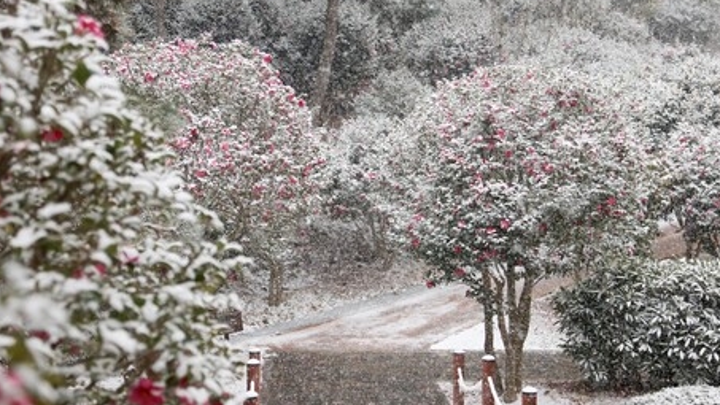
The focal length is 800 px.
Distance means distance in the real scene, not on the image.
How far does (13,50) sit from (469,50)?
20906 millimetres

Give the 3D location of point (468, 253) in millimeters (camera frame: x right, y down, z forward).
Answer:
(1251, 589, 9266)

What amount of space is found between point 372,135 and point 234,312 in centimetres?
513

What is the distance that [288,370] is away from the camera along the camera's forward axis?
11462mm

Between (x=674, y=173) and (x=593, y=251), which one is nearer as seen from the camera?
(x=593, y=251)

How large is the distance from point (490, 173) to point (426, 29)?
14.7 m

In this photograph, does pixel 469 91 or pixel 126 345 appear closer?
pixel 126 345

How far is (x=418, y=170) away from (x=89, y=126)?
817cm

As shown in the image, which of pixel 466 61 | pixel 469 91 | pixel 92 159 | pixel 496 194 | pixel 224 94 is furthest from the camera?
pixel 466 61

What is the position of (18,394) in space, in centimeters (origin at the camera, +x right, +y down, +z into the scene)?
(-52, 29, 124)

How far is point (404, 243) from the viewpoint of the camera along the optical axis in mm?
11359

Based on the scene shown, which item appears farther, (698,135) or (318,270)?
(318,270)

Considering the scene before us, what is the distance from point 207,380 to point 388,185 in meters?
12.2

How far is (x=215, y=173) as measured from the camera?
460 inches

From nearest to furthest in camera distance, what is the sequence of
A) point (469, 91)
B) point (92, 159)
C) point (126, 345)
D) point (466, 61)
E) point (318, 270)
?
1. point (126, 345)
2. point (92, 159)
3. point (469, 91)
4. point (318, 270)
5. point (466, 61)

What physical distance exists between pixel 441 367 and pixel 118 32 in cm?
716

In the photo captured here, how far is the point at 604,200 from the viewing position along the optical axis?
354 inches

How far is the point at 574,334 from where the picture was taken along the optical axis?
34.9 ft

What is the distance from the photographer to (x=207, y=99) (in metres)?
12.7

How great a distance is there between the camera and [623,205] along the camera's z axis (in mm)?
9266

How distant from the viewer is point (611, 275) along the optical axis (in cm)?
1045

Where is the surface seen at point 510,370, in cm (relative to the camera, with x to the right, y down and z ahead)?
(190, 212, 1004)

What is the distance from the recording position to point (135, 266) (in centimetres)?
292
